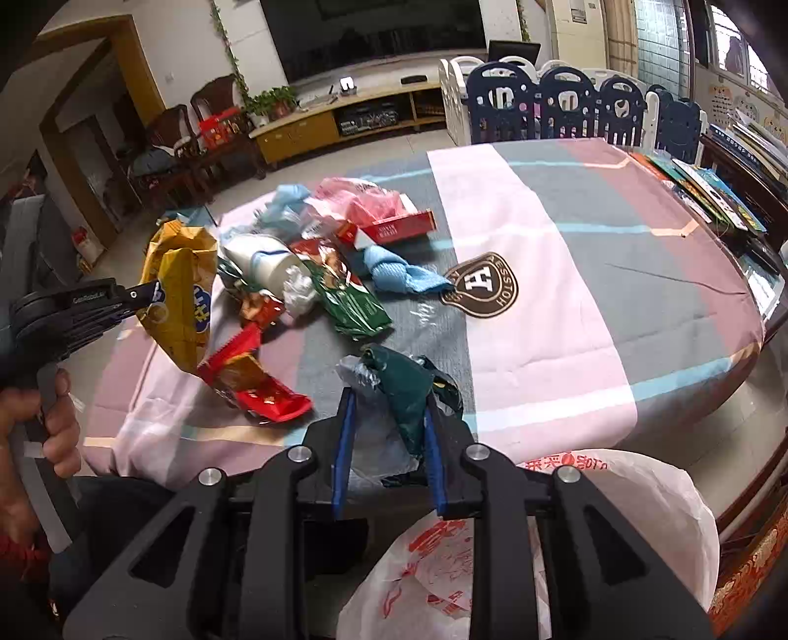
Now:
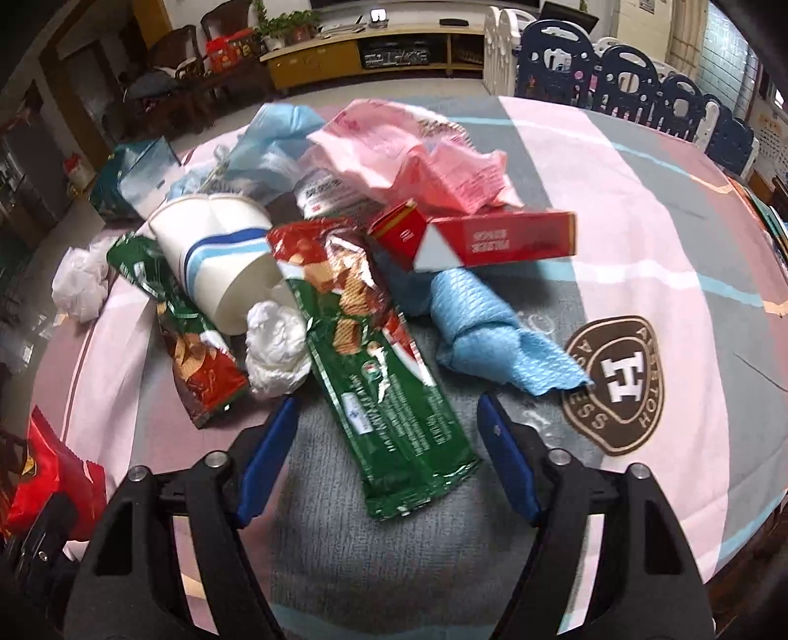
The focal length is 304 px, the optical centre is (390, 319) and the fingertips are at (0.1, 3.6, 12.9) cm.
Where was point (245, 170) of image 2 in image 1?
[272, 222]
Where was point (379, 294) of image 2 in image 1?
[343, 265]
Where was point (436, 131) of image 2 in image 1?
[364, 189]
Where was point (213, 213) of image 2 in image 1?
[260, 241]
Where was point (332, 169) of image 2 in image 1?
[318, 216]
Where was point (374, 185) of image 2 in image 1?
[337, 219]
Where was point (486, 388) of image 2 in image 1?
[399, 297]
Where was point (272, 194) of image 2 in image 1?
[288, 234]
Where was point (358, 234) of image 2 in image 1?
[332, 242]
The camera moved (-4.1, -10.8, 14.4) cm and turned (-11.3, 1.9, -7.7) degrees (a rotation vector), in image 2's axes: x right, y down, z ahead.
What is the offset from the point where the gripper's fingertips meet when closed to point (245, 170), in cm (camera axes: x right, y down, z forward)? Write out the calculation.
Same point in image 1: (272, 222)
Lens distortion: too large to triangulate
Depth by eye ≈ 16.7 cm
Right of the camera ≈ -9.7 cm
Down from the camera ≈ -9.9 cm
Offset = (right, down, depth) − fingertips = (-9.7, -9.9, 16.7) − (0.1, 3.6, 12.9) = (-9.8, -13.5, 3.8) cm
If I closed now, would that point be between the fingertips? no
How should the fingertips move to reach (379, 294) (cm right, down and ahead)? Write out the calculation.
Same point in image 1: (343, 265)
Lens distortion: small
Without the rotation = (343, 265) rotated by (11.3, -1.9, 7.7) degrees = (342, 193)
Parallax in y = 193 − 294 = -101 px
Pixels from centre = 193 − 319 = -126 px
Depth = (focal length × move down − pixels from centre × move ahead) ÷ parallax = (304 × (-10.8) − (-126) × 14.4) ÷ (-101) = (-3283.2 − (-1814.4)) ÷ (-101) = -1468.8 ÷ (-101) = 14.5 cm
Right of the camera = (x − centre x) × depth ÷ focal length = (379 − 390) × 14.5 ÷ 304 = -0.5 cm
Down from the camera = (y − centre y) × depth ÷ focal length = (294 − 319) × 14.5 ÷ 304 = -1.2 cm
Offset = (right, down, depth) − fingertips = (-0.5, -1.2, 14.5) − (0.1, 3.6, 12.9) = (-0.6, -4.8, 1.6) cm
If I closed now, would that point be between the fingertips? no
